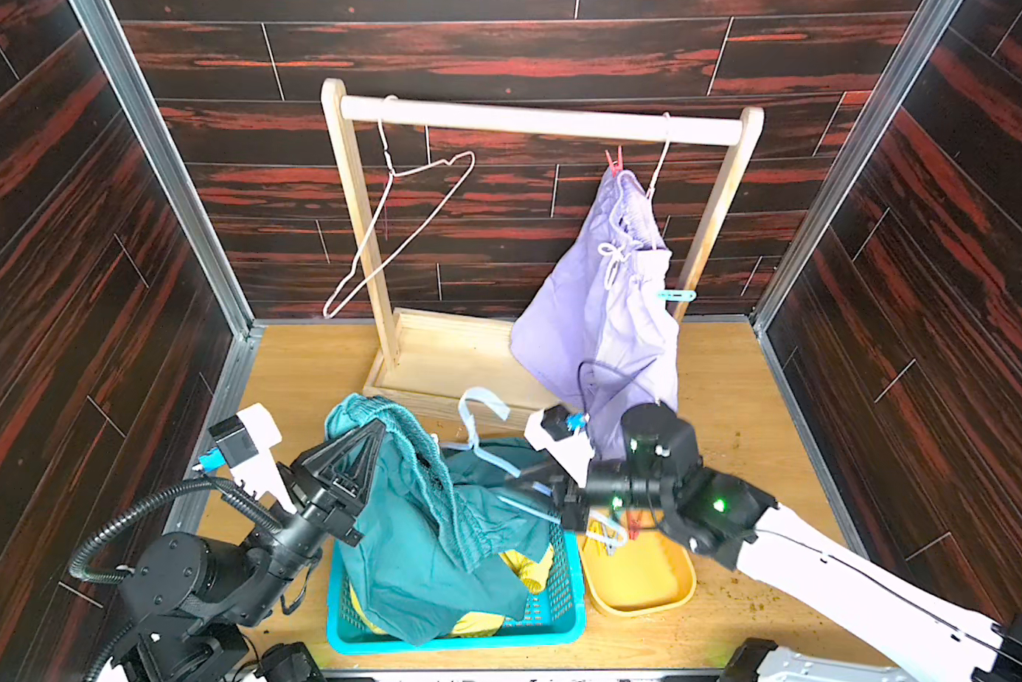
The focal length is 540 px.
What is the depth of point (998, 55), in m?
0.69
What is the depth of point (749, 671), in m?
0.65
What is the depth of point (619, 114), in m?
0.67
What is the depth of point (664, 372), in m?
0.72
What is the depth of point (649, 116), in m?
0.67
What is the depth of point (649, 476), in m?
0.56
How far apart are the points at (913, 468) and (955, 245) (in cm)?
33.0
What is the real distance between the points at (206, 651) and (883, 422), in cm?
100.7
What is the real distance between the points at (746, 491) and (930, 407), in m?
0.47
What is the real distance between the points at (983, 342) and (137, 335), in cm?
122.9
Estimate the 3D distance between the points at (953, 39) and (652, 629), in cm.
95.4
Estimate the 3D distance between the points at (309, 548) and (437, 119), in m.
0.54
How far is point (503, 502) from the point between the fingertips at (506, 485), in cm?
5.8
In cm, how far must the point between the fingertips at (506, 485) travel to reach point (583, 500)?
10.5
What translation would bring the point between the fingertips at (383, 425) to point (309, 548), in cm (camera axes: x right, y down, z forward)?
-5.7, 10.3, -4.4
